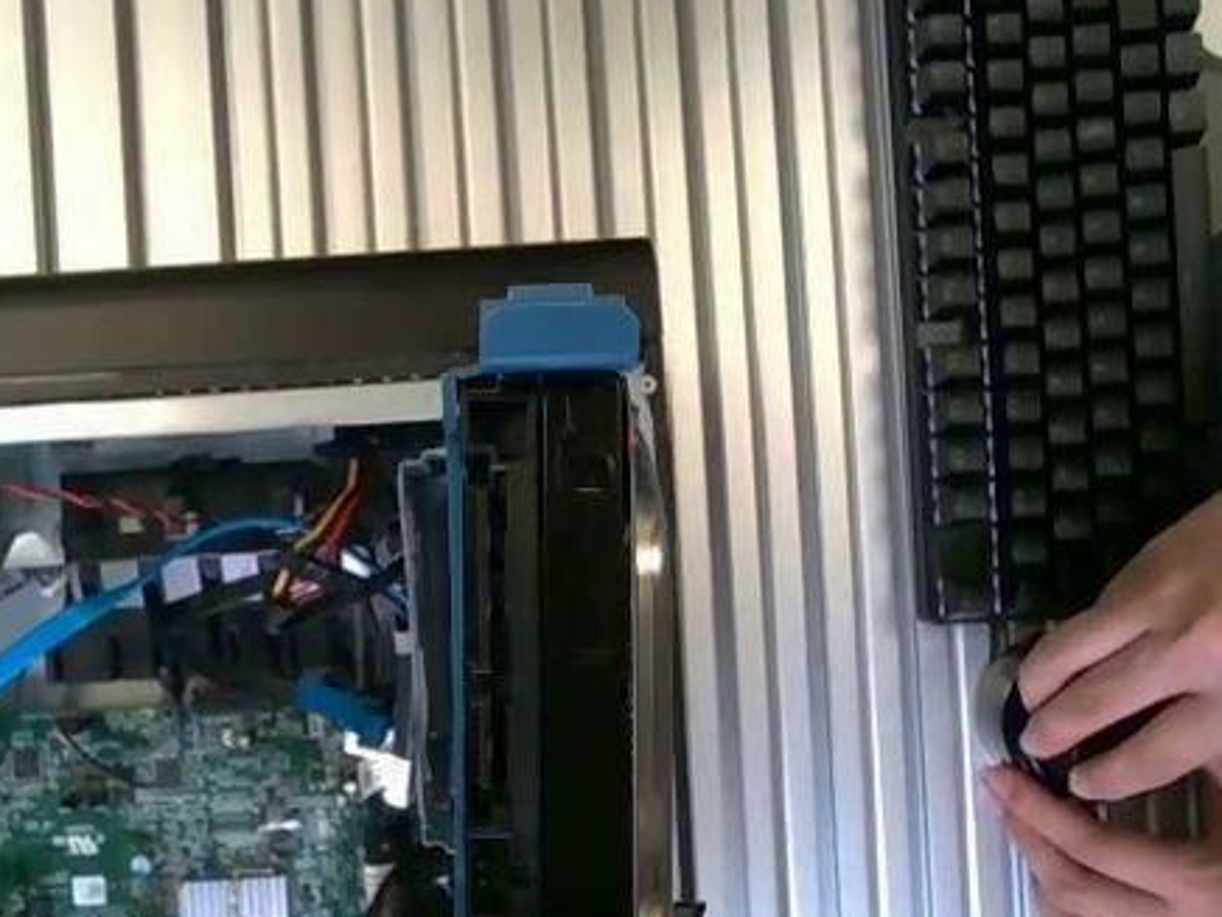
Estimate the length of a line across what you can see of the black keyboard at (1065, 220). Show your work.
Actual span ~ 12.1 cm
Opposite edges: (903, 230), (1205, 213)
Apparent span = sqrt((1205 - 903)**2 + (230 - 213)**2) = 302 px
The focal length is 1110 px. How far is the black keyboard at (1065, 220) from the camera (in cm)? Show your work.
Depth = focal length * actual span / apparent span = 1110 * 12.1 / 302 = 44.5 cm
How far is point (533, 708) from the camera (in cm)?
11.8
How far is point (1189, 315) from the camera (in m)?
0.447
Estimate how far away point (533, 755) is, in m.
0.117
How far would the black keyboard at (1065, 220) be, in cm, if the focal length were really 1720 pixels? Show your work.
Depth = focal length * actual span / apparent span = 1720 * 12.1 / 302 = 68.9 cm
